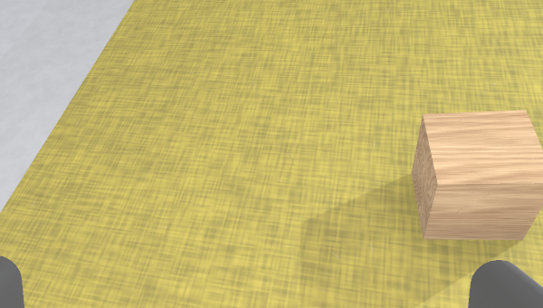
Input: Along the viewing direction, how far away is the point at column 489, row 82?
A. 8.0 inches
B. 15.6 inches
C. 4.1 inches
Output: B.
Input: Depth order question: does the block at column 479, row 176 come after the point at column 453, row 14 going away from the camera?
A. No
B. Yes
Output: A.
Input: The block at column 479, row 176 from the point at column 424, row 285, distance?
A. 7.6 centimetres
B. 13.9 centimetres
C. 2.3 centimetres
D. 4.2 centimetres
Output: A.
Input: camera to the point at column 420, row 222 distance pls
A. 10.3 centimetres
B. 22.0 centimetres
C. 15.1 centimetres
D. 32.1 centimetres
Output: D.
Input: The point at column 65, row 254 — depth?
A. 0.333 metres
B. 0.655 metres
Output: A.
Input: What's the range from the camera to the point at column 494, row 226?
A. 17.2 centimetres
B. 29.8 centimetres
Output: B.
